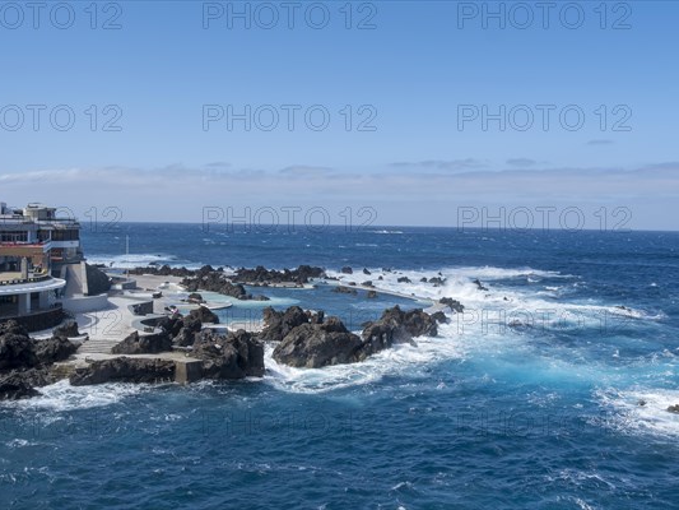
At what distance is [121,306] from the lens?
59.0m

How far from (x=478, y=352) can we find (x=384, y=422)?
20040mm

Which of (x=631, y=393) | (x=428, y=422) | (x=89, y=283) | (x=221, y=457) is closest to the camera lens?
(x=221, y=457)

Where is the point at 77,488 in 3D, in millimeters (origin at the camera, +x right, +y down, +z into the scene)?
(-10988, 9790, 26482)

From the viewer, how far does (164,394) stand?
3865 cm

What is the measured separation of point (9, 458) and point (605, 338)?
5301 centimetres

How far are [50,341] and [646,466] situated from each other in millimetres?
36616

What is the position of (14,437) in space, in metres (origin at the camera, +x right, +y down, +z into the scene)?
(-16.05, 9.03, 31.18)

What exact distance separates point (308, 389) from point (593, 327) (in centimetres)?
3931

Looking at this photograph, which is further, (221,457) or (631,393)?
(631,393)

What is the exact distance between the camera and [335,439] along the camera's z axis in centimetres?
3350

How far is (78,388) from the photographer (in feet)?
128

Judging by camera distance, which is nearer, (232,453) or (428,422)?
(232,453)

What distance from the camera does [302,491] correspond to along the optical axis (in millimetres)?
27349

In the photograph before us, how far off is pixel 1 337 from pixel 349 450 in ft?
77.7

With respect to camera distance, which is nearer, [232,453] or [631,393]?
[232,453]

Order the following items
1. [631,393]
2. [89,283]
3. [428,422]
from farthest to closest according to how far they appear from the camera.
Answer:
1. [89,283]
2. [631,393]
3. [428,422]

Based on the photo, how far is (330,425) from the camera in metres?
35.4

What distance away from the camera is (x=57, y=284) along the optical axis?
5027 centimetres

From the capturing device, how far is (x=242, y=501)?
26.3 meters

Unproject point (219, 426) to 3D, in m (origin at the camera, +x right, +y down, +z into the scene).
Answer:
(-6.43, 9.20, 34.10)

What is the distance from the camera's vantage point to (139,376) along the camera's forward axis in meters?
40.6

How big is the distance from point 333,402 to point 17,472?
59.0ft
